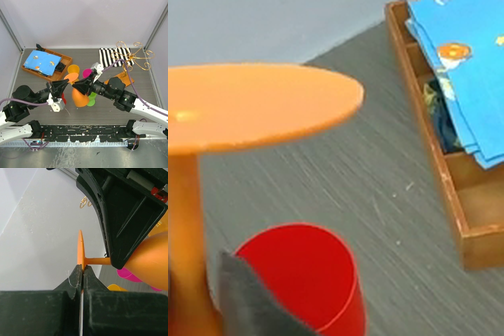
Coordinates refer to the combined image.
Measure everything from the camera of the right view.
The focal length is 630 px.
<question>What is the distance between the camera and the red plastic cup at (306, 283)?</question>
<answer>41.8 centimeters</answer>
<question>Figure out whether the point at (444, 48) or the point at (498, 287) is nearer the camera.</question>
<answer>the point at (498, 287)</answer>
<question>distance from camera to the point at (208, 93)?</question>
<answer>14.4 centimeters</answer>
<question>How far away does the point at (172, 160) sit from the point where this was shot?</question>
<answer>11.5 centimeters</answer>
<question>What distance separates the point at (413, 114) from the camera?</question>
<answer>69.0 centimeters</answer>
